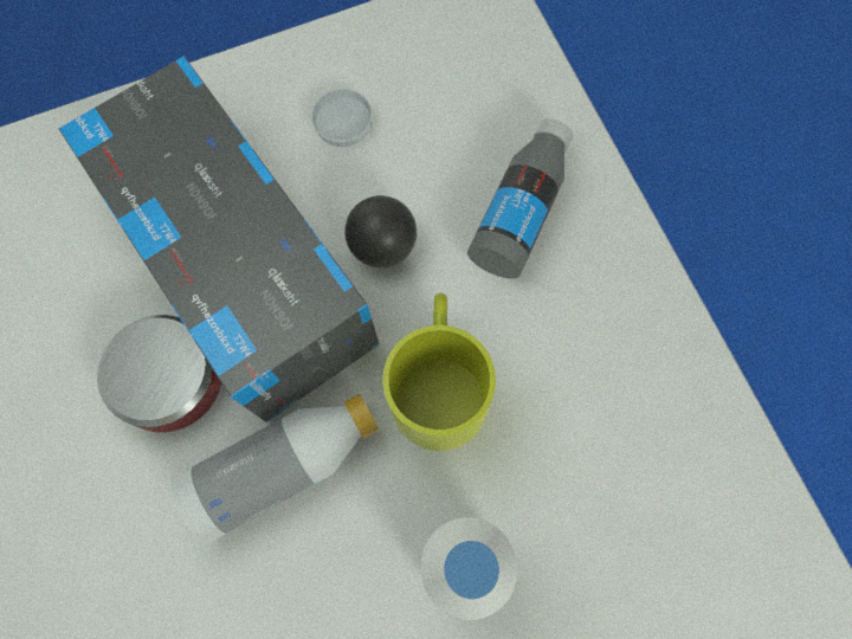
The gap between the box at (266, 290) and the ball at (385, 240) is 2.2 centimetres.
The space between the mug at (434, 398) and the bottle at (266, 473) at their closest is 1.3 centimetres.
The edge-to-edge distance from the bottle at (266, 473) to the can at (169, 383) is 3.6 centimetres.
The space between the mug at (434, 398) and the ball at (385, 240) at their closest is 4.6 centimetres.
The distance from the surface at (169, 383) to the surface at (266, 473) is 10.4 centimetres.
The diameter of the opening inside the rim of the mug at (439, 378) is 6.7 centimetres.
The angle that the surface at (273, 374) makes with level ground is 89 degrees.
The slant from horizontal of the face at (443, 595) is 58 degrees.
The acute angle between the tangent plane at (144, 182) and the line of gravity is 90 degrees.
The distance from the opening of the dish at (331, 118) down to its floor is 0.9 centimetres.
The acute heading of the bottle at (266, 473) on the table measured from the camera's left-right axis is 29 degrees.
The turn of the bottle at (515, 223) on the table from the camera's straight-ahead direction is 29 degrees.
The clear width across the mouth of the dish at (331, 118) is 5.0 centimetres.
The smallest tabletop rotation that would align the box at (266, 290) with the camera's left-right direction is 54 degrees.
